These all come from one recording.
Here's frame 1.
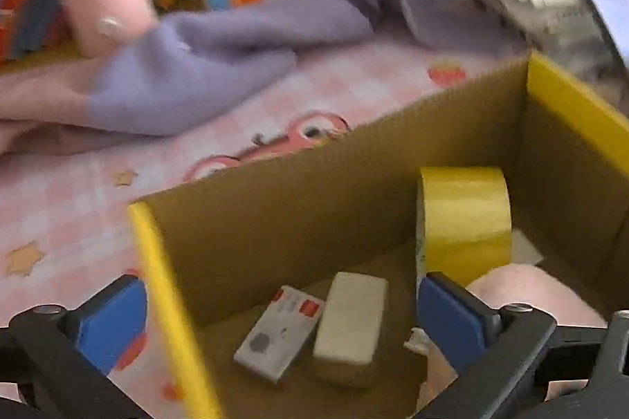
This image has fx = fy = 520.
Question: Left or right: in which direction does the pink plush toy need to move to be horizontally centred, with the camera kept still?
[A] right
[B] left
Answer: B

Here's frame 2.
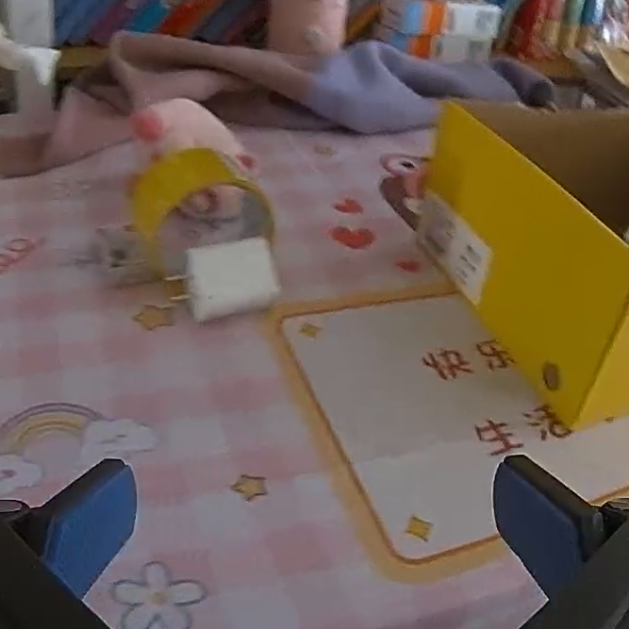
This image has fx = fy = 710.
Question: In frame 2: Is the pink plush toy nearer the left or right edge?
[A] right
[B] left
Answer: B

